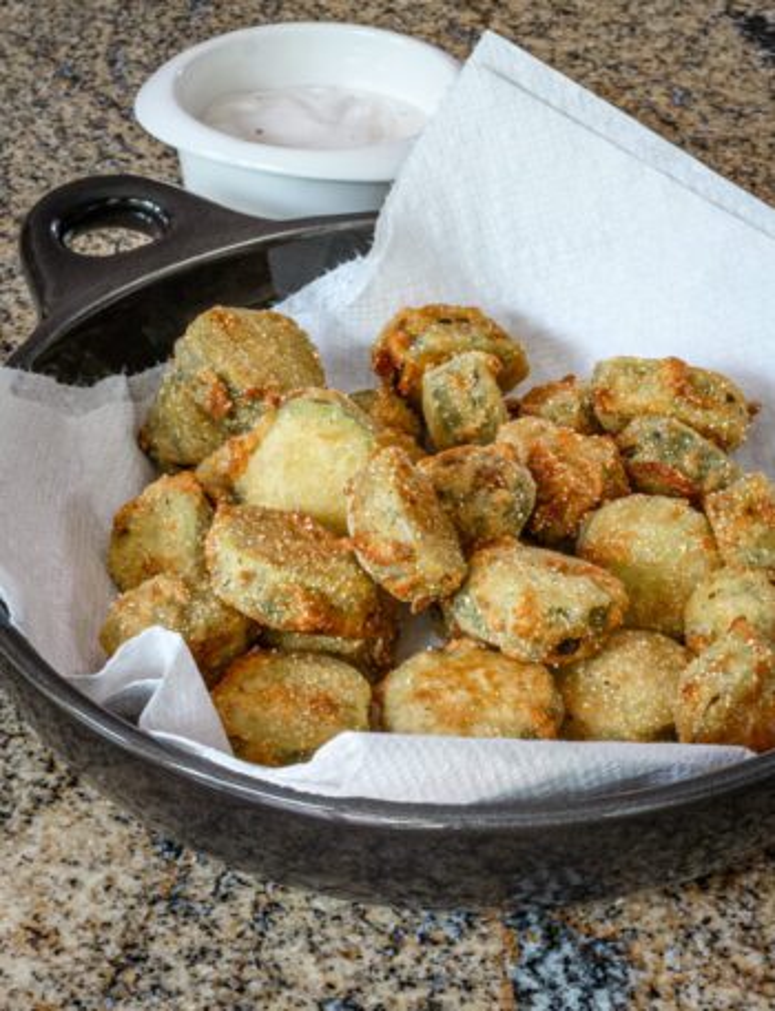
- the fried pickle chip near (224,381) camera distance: 60 cm
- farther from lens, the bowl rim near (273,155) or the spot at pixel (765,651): the bowl rim near (273,155)
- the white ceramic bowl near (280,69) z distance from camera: 77 cm
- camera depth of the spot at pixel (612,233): 66 cm
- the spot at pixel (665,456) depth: 59 cm
